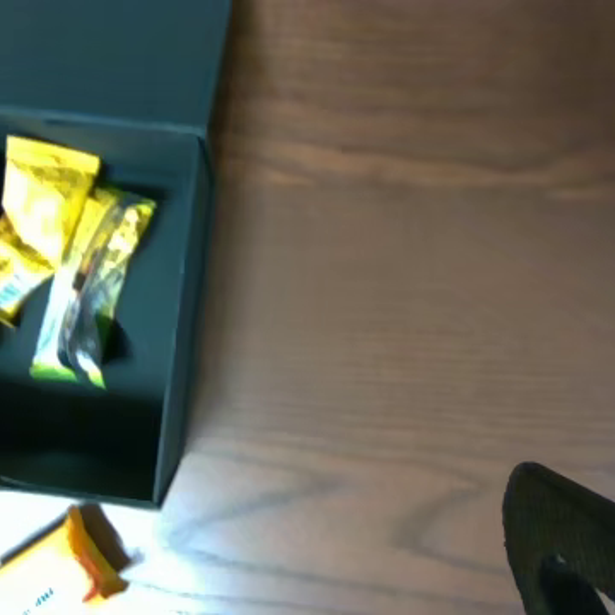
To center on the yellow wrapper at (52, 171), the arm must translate left.
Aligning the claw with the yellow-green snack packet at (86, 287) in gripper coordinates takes 79 mm left and 47 mm down.
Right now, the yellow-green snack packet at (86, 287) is 229 mm from the gripper tips.
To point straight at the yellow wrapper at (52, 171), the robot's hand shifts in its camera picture up.
